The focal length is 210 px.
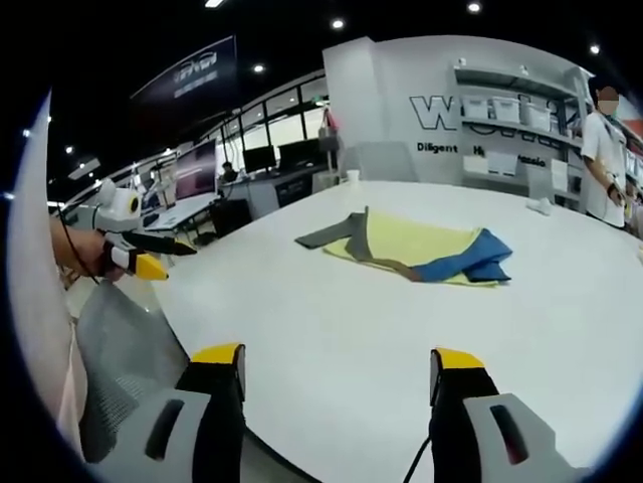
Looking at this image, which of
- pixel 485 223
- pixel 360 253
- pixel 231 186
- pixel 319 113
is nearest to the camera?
pixel 360 253

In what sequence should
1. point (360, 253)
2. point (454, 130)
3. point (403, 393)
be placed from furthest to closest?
point (454, 130), point (360, 253), point (403, 393)

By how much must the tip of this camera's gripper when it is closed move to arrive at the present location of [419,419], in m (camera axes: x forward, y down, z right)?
(0.022, 0.109, 0.073)

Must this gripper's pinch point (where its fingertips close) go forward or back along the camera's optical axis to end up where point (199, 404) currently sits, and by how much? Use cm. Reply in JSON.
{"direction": "back", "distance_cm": 7.7}

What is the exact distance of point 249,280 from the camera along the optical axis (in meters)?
0.420

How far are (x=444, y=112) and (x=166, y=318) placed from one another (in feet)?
9.724

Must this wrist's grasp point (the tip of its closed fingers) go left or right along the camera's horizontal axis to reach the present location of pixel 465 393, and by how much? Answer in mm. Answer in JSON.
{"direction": "right", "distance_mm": 36}

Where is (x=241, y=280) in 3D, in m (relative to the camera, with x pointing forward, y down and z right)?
(0.422, 0.060, -0.196)

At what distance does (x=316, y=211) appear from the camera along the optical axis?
780 millimetres

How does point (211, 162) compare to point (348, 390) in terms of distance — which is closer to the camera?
point (348, 390)

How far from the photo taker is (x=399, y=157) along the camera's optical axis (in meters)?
1.363

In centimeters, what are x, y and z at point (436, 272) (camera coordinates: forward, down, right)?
(34.5, 3.5, 18.1)

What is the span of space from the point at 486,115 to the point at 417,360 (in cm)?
225.0

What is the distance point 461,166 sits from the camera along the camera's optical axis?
5.594 ft

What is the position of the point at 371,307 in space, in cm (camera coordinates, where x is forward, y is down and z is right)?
(31.0, 8.3, 5.6)

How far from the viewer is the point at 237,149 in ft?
15.281

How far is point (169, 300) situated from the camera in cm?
37.8

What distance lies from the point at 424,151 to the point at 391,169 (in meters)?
1.417

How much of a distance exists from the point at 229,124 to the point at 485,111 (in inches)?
225.66

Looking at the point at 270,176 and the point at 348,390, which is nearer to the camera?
the point at 348,390

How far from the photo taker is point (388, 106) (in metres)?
2.236

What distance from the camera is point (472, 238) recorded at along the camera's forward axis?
39.6cm

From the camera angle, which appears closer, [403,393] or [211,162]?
[403,393]

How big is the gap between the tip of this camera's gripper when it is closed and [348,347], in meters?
0.138

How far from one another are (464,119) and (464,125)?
600 millimetres

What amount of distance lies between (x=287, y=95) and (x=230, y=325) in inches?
177.45

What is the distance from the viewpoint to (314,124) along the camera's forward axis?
3.401 meters
